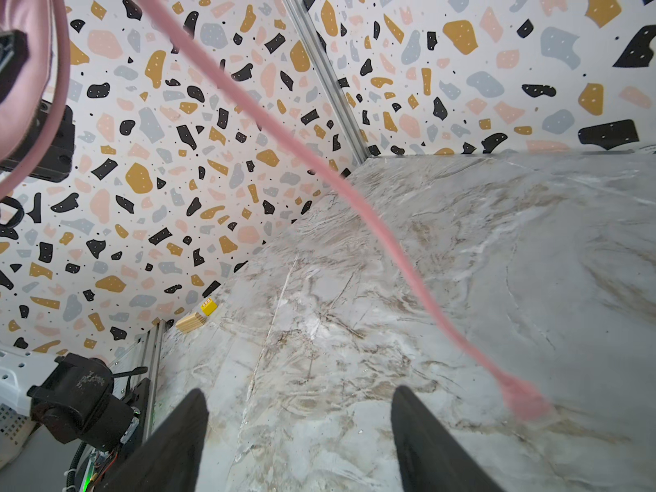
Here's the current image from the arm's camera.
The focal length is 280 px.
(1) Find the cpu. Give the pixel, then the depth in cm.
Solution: No cpu in this image.
(2) small light wooden block visible?
Solution: Yep.
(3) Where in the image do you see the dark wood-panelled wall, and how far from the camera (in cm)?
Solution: Not in this picture.
